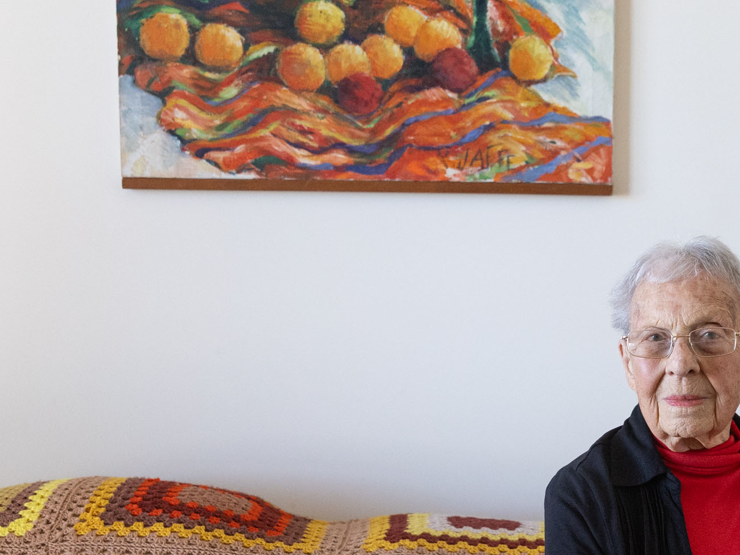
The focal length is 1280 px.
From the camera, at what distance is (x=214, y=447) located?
273 cm

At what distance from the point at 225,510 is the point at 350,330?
0.46 m

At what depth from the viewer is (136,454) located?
109 inches

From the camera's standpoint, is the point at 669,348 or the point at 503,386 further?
the point at 503,386

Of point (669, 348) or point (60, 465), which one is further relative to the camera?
point (60, 465)

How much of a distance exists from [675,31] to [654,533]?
123cm

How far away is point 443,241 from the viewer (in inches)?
103

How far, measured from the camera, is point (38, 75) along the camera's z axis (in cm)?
271

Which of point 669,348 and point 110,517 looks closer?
point 669,348

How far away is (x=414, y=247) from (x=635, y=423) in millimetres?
936

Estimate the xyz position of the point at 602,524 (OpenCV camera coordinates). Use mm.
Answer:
(308, 328, 1665)

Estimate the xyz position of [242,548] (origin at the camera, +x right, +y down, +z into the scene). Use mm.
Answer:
(-225, 490, 2344)

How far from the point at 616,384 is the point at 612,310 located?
44 centimetres

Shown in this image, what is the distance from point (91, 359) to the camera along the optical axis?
2.74 m

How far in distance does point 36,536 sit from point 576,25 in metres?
1.40

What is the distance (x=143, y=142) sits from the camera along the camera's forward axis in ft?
8.74

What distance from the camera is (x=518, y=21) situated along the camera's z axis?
100 inches

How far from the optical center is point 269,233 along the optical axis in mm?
2673

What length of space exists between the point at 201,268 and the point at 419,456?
59 cm

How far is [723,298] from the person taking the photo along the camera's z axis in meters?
1.73

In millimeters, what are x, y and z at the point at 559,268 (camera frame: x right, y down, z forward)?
(388, -19, 2600)
